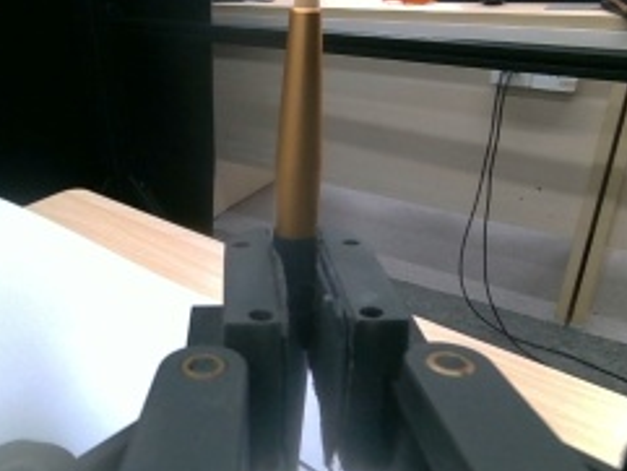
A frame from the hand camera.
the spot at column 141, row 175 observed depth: 164.6 cm
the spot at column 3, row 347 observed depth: 38.4 cm
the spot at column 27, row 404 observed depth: 33.6 cm
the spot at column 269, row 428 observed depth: 8.2 cm
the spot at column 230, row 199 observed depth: 210.7 cm
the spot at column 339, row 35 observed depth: 110.9 cm
